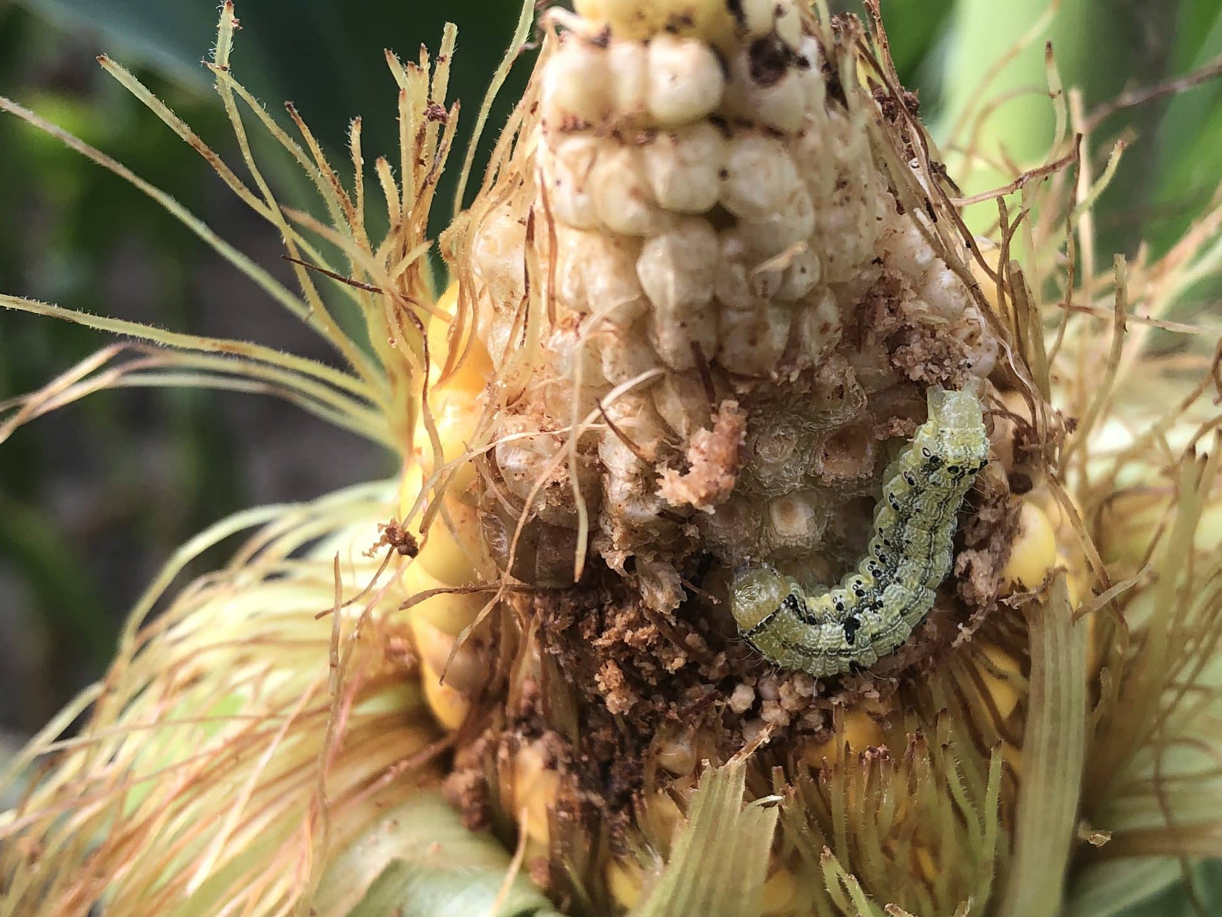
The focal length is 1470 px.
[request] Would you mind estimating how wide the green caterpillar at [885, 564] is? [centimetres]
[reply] 0.6 cm
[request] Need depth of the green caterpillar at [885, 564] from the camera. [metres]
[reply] 0.103 m
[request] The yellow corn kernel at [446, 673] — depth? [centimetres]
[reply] 11.7 cm
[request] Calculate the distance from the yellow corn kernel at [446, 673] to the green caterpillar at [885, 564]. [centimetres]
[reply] 3.7 cm
